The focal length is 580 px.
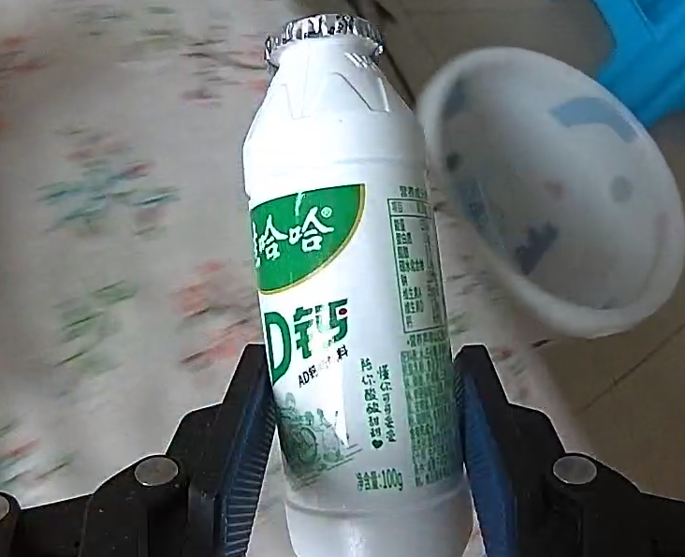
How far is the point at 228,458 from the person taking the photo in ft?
0.28

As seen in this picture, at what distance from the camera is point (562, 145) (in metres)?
0.38

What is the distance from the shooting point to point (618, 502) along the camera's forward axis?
7.0 centimetres

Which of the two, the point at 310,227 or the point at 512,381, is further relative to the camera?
the point at 512,381

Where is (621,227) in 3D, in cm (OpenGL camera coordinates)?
(20.0, 3.3, -37.5)

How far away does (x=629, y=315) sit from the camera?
29.7cm

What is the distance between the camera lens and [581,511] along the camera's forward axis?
7.0cm

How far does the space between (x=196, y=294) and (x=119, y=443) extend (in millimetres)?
61

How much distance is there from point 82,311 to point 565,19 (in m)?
1.08

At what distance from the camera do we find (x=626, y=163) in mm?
361

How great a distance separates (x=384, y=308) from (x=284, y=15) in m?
0.22

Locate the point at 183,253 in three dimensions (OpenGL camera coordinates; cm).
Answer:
(-5.9, 0.9, -20.8)

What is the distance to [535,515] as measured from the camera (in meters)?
0.07

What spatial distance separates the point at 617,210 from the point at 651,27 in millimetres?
652

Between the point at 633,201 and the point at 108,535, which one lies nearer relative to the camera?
the point at 108,535

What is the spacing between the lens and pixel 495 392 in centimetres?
9.9

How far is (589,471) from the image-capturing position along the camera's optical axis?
3.02 inches

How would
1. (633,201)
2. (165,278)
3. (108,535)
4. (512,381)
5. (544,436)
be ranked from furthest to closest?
1. (633,201)
2. (512,381)
3. (165,278)
4. (544,436)
5. (108,535)

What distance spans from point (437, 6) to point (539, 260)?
61.0 cm

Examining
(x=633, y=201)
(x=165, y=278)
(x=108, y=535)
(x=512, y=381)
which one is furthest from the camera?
(x=633, y=201)

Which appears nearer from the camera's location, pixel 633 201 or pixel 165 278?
pixel 165 278

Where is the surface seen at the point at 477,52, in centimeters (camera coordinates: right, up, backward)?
(8.7, 14.4, -34.1)

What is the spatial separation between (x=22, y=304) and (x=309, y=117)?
0.14m
